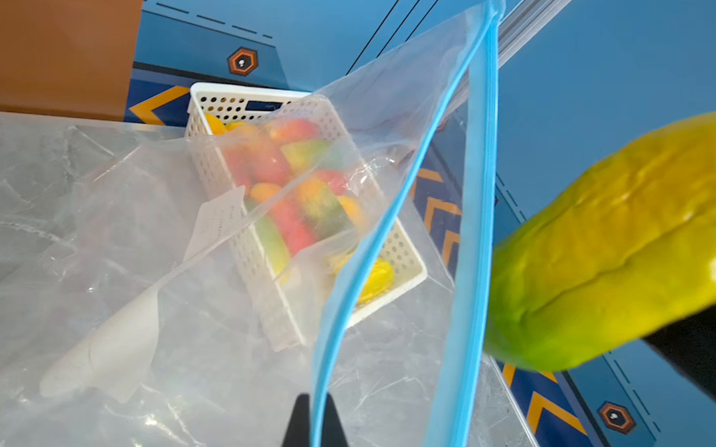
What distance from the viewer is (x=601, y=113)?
0.591 metres

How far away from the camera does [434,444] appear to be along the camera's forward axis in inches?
3.52

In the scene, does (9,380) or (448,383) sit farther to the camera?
(9,380)

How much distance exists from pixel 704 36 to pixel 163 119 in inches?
29.75

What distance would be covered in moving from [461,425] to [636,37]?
68.1 centimetres

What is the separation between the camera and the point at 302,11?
43.8 cm

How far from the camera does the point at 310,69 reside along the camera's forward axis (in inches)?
20.78

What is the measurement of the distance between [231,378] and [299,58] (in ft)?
1.382

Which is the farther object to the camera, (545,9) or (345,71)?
(545,9)

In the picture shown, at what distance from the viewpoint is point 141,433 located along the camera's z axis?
286 millimetres

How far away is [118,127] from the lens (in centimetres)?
41.0

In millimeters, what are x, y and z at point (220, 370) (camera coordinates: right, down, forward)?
(-151, 149, 351)

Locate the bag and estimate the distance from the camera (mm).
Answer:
(365, 367), 472 mm

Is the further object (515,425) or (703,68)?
(515,425)

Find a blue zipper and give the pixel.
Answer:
(478, 216)

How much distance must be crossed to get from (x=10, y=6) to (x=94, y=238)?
21.8cm

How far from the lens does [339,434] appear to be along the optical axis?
7.8 cm

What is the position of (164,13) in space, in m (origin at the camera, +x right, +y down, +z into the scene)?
(-0.219, -0.221, 0.353)

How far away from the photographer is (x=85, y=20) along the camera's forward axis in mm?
317
